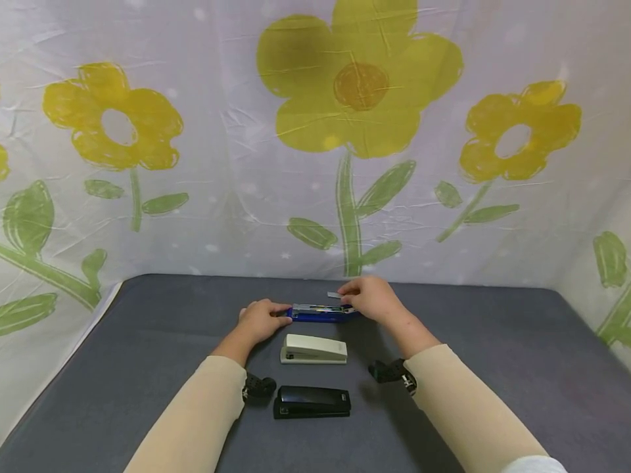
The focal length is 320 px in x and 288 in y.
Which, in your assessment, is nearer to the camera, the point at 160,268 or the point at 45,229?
the point at 45,229

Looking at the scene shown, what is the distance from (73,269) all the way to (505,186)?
2.612 feet

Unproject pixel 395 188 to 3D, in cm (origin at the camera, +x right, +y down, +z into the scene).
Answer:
(14.4, -9.6, 57.9)

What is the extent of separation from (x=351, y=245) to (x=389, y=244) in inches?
3.23

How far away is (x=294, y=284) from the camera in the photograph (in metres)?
0.74

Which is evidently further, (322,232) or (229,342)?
(322,232)

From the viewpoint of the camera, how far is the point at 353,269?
0.74 meters

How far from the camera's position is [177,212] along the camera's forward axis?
0.60 metres

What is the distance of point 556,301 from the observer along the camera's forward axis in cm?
73.8

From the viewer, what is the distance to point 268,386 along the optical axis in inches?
19.25

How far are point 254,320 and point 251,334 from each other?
0.04 meters

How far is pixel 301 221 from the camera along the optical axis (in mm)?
617

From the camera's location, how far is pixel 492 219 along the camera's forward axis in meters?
0.64

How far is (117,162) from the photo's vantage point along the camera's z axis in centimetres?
50.6

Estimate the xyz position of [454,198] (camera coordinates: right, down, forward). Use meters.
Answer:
(0.256, -0.079, 0.600)

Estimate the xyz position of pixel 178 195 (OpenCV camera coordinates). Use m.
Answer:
(-0.251, -0.084, 0.569)

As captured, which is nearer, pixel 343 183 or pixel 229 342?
pixel 229 342

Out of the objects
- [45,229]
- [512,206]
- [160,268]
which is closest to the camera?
[45,229]

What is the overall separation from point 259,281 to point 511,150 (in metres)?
0.57

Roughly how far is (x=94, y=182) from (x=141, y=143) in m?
0.12

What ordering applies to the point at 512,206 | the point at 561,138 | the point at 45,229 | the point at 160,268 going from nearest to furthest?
the point at 45,229 < the point at 561,138 < the point at 512,206 < the point at 160,268

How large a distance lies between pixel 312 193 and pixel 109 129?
337mm

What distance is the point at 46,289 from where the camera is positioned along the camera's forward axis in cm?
47.6
